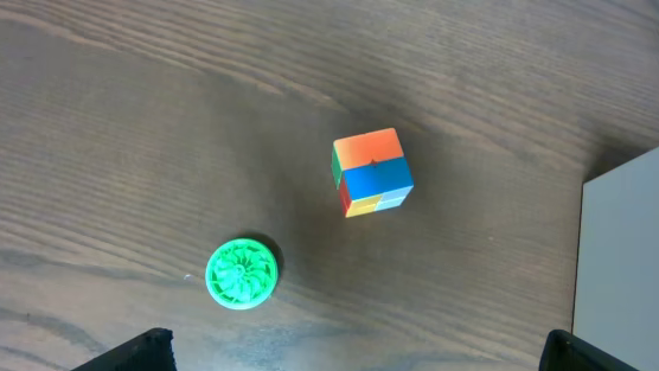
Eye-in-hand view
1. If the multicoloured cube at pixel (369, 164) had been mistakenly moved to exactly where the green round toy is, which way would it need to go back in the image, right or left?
right
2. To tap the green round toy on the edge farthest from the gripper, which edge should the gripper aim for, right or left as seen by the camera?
left
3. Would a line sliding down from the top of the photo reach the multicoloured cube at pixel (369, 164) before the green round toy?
yes
